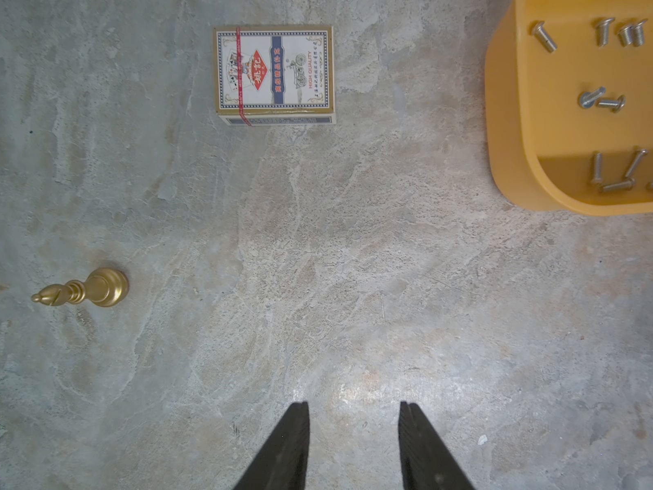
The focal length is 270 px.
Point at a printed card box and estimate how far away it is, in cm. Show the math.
Pixel: (275, 72)
Edges: (216, 76), (333, 74)
Size in the image = √((333 − 216)² + (76 − 74)²) = 117 px
Actual size ≈ 8.4 cm
Depth = focal length × actual size ÷ size in the image = 270 × 8.4 ÷ 117 = 19.4 cm
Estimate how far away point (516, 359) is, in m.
0.228
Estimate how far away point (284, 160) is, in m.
0.220
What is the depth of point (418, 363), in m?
0.227
